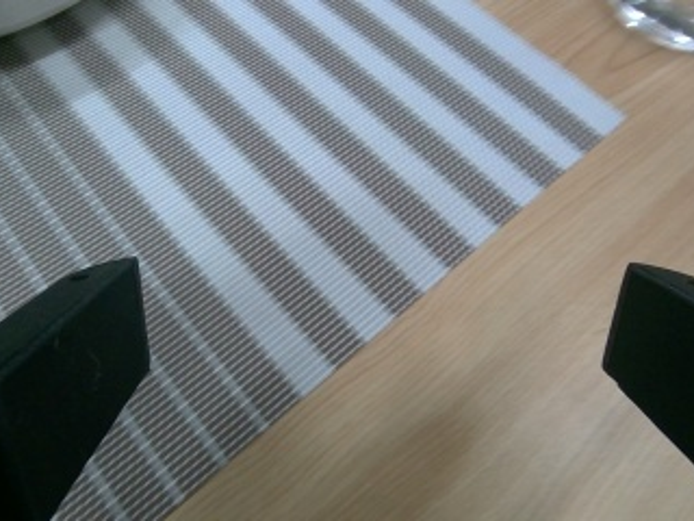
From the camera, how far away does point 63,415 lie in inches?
2.50

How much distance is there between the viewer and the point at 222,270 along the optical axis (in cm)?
13.7

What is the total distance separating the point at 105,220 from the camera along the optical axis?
0.460 ft

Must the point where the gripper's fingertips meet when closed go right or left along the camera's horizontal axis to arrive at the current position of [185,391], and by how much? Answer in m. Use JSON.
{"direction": "left", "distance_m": 0.049}

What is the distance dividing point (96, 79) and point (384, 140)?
104 mm

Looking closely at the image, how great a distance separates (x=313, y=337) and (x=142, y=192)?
71 mm

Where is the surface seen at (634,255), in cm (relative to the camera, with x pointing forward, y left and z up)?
(14.9, -8.9, 0.2)

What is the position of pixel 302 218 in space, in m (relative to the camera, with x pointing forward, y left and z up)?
(0.145, 0.014, 0.013)

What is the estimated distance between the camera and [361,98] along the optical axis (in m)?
0.167

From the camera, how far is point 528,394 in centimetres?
12.9

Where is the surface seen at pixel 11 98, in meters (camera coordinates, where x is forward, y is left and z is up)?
(0.156, 0.116, 0.056)

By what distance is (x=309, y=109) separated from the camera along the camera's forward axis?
0.163 m

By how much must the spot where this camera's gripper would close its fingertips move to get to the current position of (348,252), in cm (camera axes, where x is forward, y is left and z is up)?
(2.9, 0.6, 0.9)

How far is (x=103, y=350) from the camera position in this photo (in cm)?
7.2

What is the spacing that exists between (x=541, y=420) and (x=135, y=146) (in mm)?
148

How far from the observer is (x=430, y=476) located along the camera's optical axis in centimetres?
11.9

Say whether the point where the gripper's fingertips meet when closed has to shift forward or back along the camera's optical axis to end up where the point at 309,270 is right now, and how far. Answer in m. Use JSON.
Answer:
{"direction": "forward", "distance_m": 0.026}

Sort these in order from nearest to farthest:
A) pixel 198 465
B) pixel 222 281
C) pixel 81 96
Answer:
pixel 198 465
pixel 222 281
pixel 81 96

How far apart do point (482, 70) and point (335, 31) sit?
58mm

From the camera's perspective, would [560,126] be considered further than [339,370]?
Yes

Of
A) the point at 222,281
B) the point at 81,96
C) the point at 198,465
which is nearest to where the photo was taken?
the point at 198,465

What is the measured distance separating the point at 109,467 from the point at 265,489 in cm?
3.9

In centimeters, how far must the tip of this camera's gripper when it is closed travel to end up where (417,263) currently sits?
3.3

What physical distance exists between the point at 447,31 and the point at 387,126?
0.054 meters

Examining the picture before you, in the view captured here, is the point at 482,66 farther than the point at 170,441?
Yes

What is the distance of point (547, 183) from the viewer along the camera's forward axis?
157 millimetres

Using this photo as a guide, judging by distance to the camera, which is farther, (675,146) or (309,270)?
(675,146)
